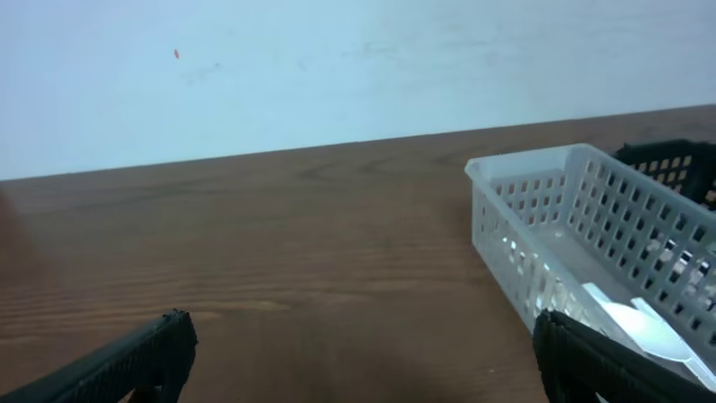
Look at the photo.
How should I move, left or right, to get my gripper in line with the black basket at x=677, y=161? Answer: right
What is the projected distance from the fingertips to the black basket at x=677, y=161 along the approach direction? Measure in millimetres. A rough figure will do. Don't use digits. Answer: two hundred sixty-nine millimetres
